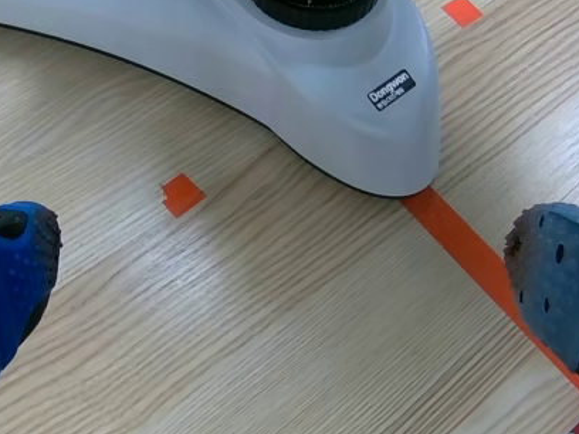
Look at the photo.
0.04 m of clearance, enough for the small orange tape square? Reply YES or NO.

YES

